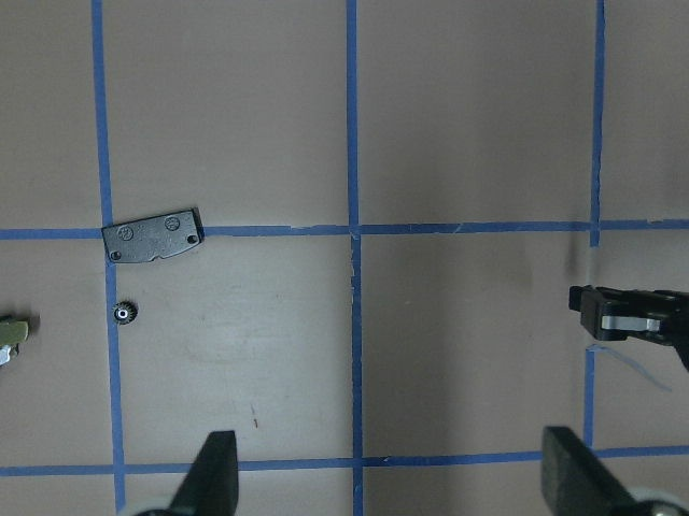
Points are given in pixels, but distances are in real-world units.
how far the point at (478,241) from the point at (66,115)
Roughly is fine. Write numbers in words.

sixteen inches

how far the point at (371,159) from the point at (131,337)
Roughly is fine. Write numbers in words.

twelve inches

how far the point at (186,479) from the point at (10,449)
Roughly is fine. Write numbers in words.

twenty inches

